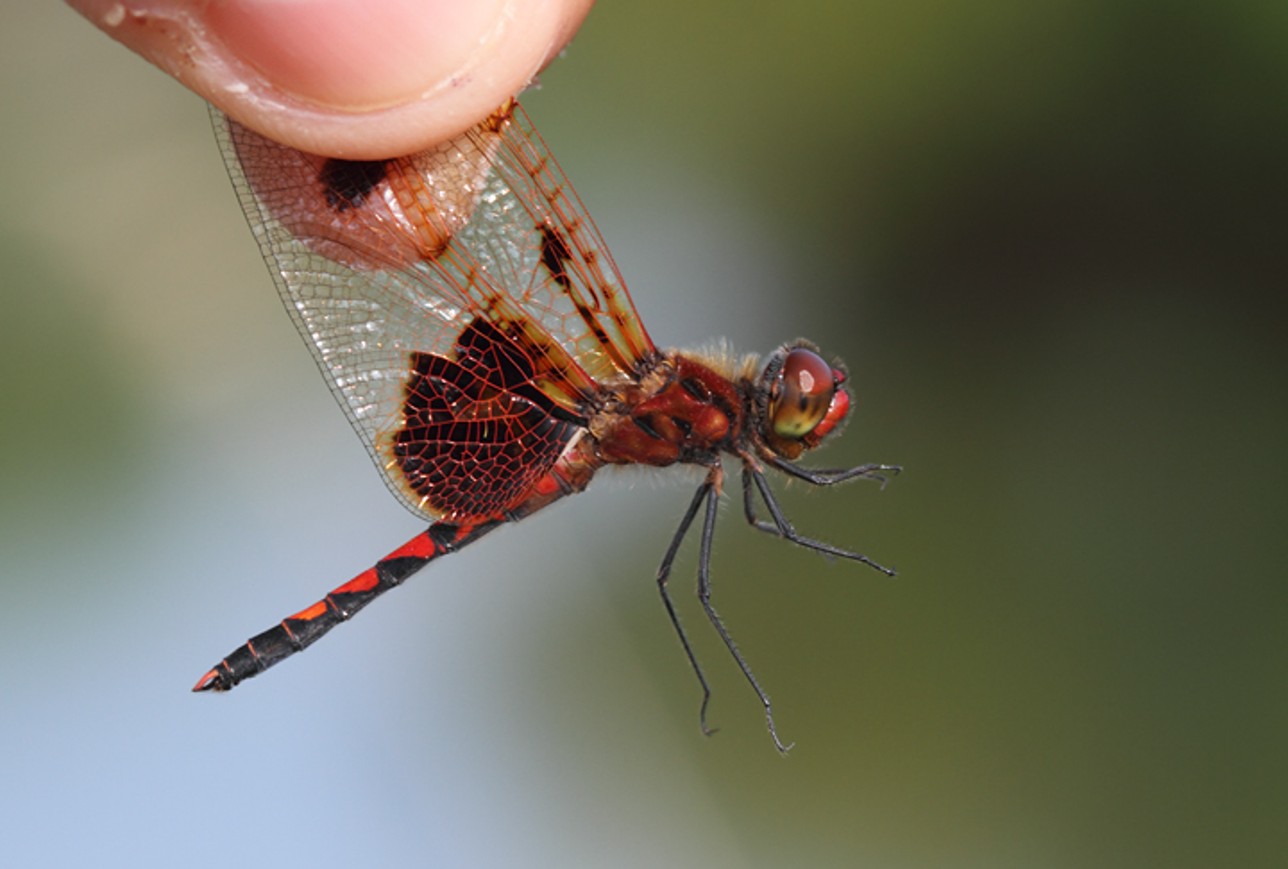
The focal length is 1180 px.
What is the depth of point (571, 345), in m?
0.050
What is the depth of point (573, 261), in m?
0.050
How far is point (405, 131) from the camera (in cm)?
4.4
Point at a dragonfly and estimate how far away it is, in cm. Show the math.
Location: (505, 358)
Endpoints: (220, 149), (891, 573)
Size in pixels = sqrt((891 - 220)^2 + (573 - 149)^2) = 794 px
True size ≈ 3.3 cm
Depth = focal length * true size / size in pixels = 1180 * 3.3 / 794 = 4.9 cm
